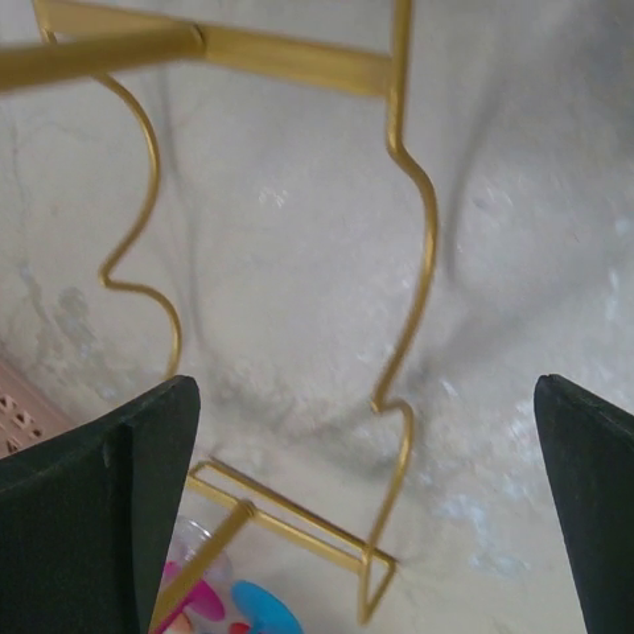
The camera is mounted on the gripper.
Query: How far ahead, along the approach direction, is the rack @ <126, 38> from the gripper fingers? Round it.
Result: Estimated 0.08 m.
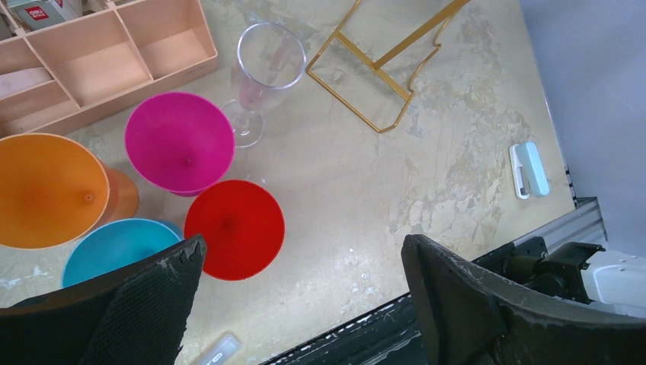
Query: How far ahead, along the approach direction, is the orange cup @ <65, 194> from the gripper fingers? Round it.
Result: Estimated 0.12 m.
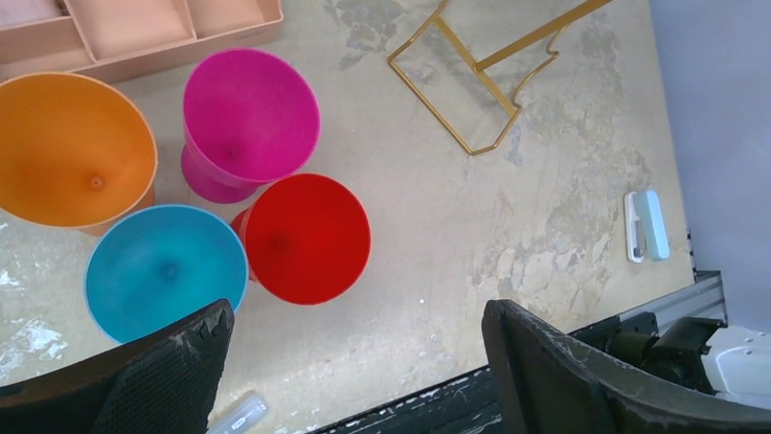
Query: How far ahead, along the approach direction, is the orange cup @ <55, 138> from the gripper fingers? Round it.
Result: Estimated 0.15 m.
